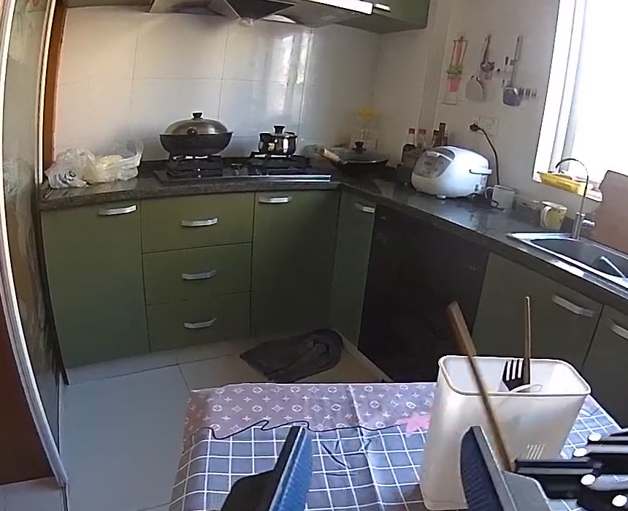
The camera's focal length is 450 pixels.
Which one is more in the foreground, the point at (66,312) or the point at (580,370)?
A) the point at (66,312)
B) the point at (580,370)
B) the point at (580,370)
Which is farther from the spot the photo was taken from, the point at (146,489) or the point at (157,169)?
A) the point at (157,169)
B) the point at (146,489)
A) the point at (157,169)
What's the z-distance of the point at (613,304) from the camera?
A) 0.47 meters
B) 0.88 meters
B) 0.88 meters
Estimate the distance from the camera to the point at (488,117).
A) 1.88 meters
B) 0.96 meters
C) 3.68 meters
D) 7.20 meters
A) 1.88 meters
Looking at this photo, what's the depth of the point at (413,127)?
A) 2.21 meters
B) 0.46 meters
C) 1.01 meters
D) 4.86 meters
A) 2.21 meters
